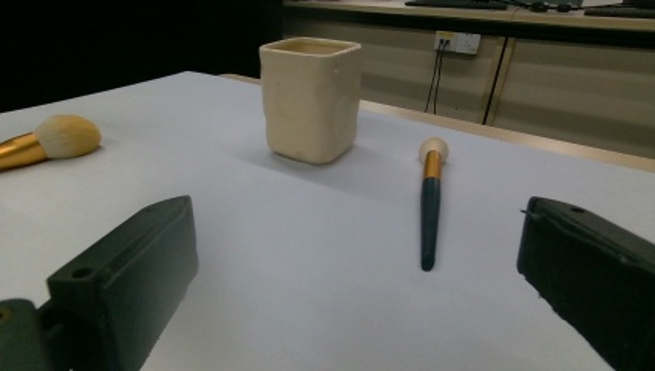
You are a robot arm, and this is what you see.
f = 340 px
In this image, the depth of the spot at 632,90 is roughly 115.1 cm.
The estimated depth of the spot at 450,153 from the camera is 37.1 cm.
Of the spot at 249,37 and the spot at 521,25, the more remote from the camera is the spot at 249,37.
